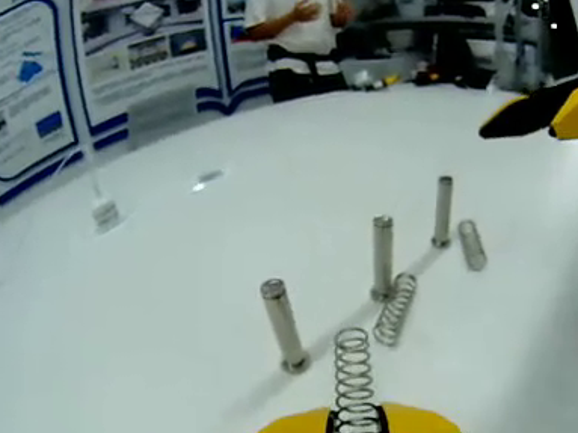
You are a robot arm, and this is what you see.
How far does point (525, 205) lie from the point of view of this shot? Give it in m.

0.28 m

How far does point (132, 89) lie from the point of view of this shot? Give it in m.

1.80 m

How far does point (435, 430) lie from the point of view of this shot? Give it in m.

0.07 m

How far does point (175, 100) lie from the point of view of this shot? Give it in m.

1.59 m

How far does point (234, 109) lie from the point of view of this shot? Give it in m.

2.33 m

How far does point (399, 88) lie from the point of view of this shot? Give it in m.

1.35 m

